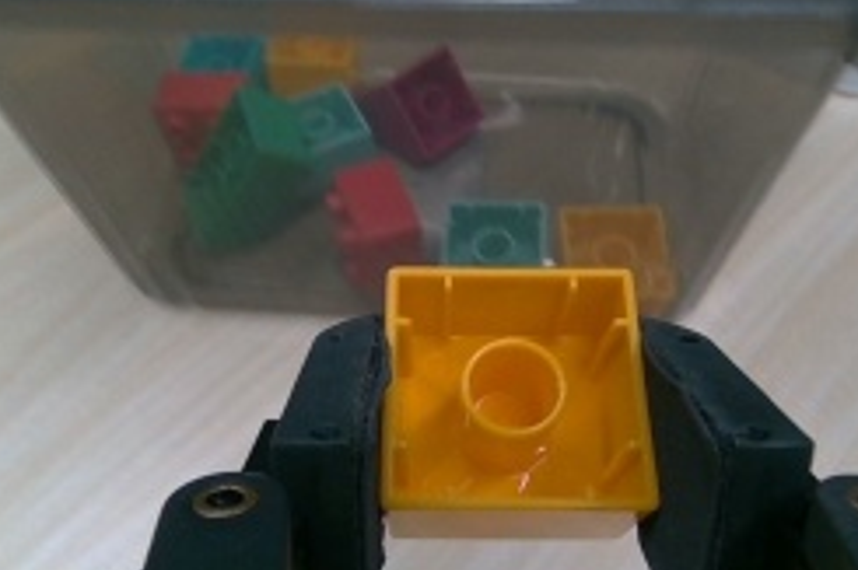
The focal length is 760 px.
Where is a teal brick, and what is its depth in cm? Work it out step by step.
Pixel: (495, 229)
Edges: (450, 232), (544, 232)
Apparent size = 544 - 450 = 94 px
Physical size ~ 2.6 cm
Depth = focal length * physical size / apparent size = 760 * 2.6 / 94 = 21.0 cm
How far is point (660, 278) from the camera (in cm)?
22.6
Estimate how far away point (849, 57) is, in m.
0.141
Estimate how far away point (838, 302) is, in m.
0.256
